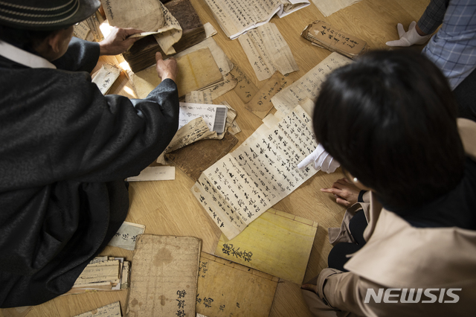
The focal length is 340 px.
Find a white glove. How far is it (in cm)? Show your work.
Pixel: (408, 36)
Edge pixels: (385, 43), (431, 34)
Span in the image = sqrt((431 - 385)^2 + (43 - 34)^2) = 47 px
Real span ≈ 16.7 cm
Depth = focal length * real span / span in the image = 340 * 16.7 / 47 = 120.8 cm
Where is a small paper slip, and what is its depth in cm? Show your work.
Pixel: (205, 113)
Edge pixels: (179, 111), (225, 118)
Span in the image = sqrt((225 - 179)^2 + (118 - 111)^2) = 47 px
Real span ≈ 15.5 cm
Depth = focal length * real span / span in the image = 340 * 15.5 / 47 = 112.1 cm
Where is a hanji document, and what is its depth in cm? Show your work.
Pixel: (256, 173)
Edge pixels: (210, 216), (310, 123)
Span in the image = sqrt((310 - 210)^2 + (216 - 123)^2) = 137 px
Real span ≈ 43.4 cm
Depth = focal length * real span / span in the image = 340 * 43.4 / 137 = 107.7 cm
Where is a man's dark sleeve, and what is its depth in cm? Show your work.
Pixel: (128, 134)
Edge pixels: (76, 178), (177, 92)
Span in the image = sqrt((177 - 76)^2 + (178 - 92)^2) = 133 px
Real span ≈ 33.5 cm
Depth = focal length * real span / span in the image = 340 * 33.5 / 133 = 85.6 cm
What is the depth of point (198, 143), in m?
1.12
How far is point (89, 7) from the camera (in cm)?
80.4
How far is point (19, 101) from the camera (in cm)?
71.9
